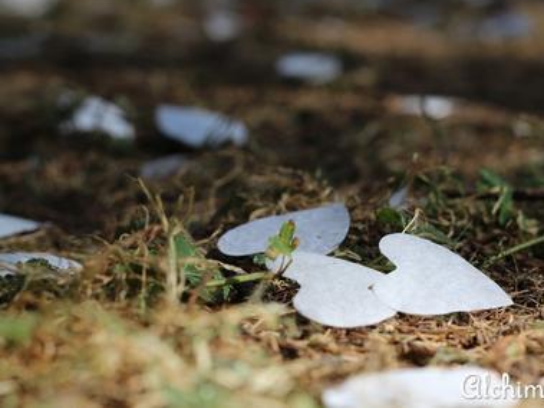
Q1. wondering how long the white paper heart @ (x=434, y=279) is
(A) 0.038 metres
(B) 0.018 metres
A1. (A)

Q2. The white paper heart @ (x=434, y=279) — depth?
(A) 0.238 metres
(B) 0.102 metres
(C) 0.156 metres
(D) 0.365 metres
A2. (D)

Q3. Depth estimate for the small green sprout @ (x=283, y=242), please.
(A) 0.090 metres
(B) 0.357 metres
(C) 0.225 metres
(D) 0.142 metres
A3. (B)

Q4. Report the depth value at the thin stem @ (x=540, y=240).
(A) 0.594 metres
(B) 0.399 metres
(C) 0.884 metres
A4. (B)

